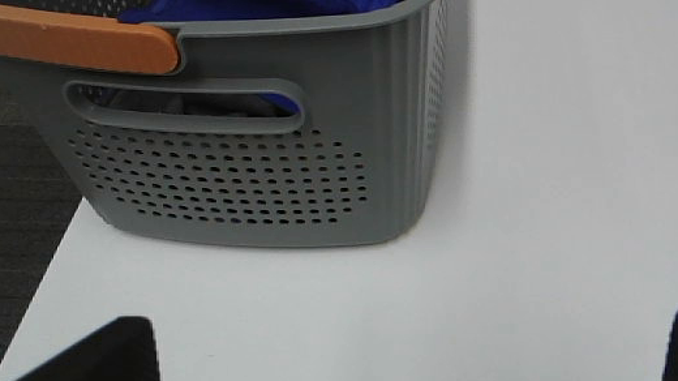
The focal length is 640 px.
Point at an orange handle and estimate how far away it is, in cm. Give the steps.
Pixel: (76, 35)
Endpoints: (83, 68), (90, 16)
Size in pixels = sqrt((90 - 83)^2 + (68 - 16)^2) = 52 px
Actual size: about 2.5 cm
Depth = focal length * actual size / size in pixels = 640 * 2.5 / 52 = 30.8 cm
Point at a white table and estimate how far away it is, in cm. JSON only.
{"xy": [625, 141], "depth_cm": 50.1}
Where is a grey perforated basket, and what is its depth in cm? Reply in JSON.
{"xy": [260, 168], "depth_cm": 36.5}
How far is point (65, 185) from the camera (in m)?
1.304
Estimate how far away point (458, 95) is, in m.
0.538
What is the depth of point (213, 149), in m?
0.353
